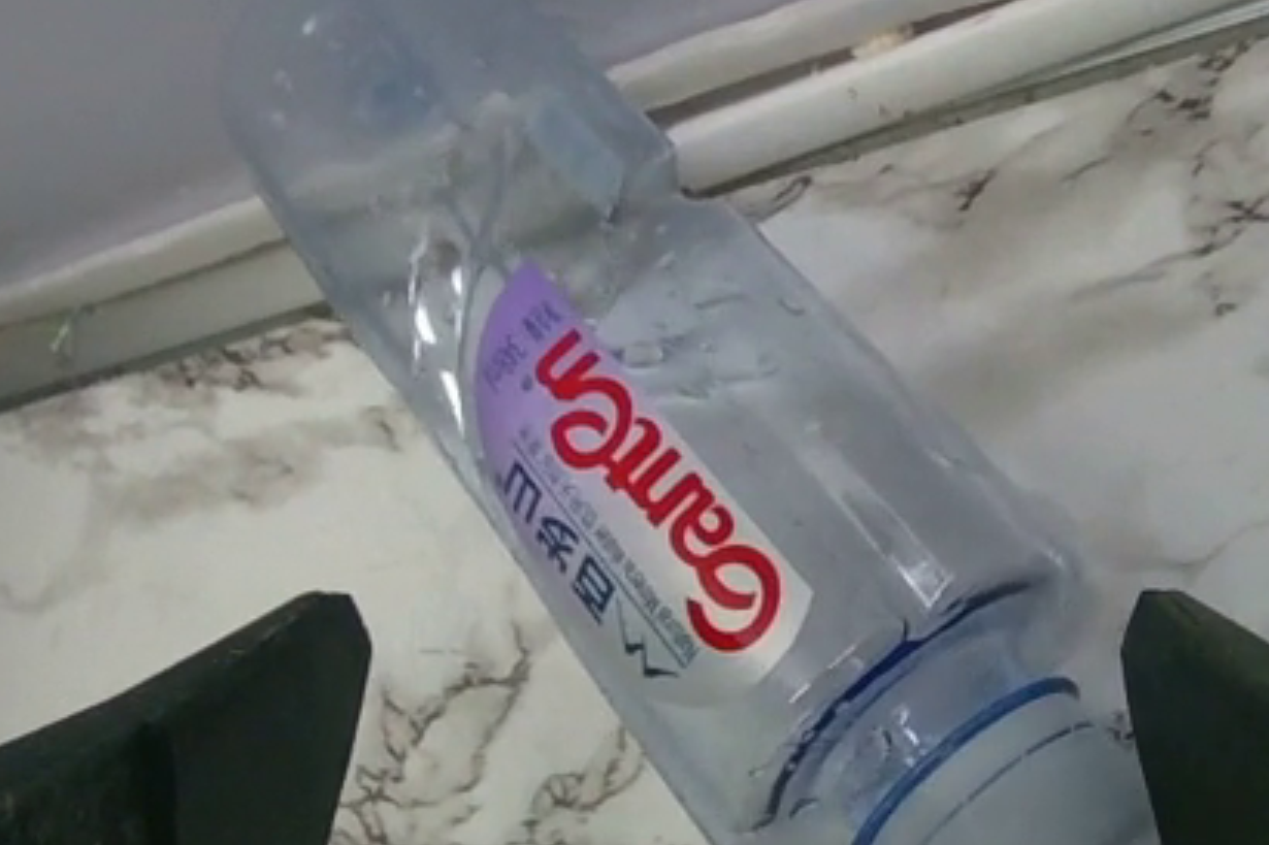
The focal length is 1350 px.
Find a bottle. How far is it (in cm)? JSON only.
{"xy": [809, 583], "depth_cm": 14.3}
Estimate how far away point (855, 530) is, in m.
0.146
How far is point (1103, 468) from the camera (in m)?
0.189
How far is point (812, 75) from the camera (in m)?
0.233
